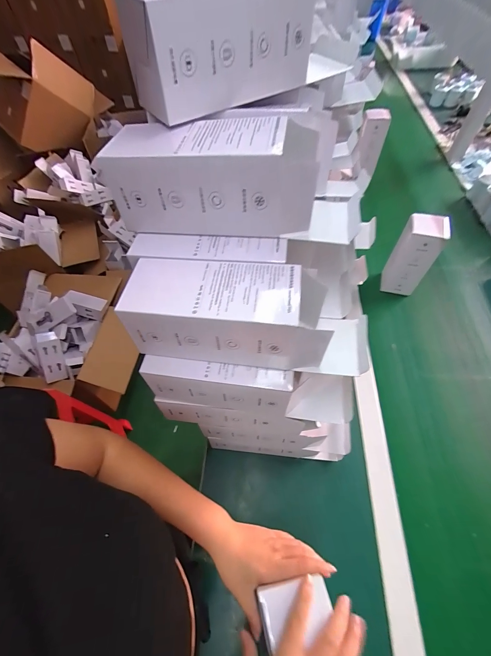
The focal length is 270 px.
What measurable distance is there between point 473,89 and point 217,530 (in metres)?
2.049

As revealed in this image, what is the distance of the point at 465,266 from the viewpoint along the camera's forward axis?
81.0cm

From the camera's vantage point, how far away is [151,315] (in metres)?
0.241

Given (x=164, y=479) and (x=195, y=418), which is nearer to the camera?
(x=164, y=479)

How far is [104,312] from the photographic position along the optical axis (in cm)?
122.1

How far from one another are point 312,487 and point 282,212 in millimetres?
454

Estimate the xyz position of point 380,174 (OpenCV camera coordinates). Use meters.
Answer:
(0.459, -0.510, 1.037)

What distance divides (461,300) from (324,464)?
542mm

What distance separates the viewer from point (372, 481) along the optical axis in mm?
449

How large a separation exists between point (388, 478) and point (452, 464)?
0.384ft

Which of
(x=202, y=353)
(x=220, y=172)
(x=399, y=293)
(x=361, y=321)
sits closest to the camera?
(x=220, y=172)

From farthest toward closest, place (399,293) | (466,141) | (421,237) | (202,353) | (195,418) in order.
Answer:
(466,141), (399,293), (421,237), (195,418), (202,353)

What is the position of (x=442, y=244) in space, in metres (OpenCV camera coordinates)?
(0.415, -0.169, 0.629)

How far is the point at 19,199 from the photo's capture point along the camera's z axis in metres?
1.643

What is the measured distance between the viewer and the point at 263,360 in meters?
0.274

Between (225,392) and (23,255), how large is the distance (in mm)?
1432

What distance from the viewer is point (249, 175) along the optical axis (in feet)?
0.804

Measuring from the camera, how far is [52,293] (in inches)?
50.89

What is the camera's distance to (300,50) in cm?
30.6

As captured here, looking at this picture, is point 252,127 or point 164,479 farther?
point 164,479

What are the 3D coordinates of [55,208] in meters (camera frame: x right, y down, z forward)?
(-1.051, -0.634, 1.554)

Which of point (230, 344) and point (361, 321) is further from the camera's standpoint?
point (361, 321)

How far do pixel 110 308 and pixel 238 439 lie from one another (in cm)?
103.2
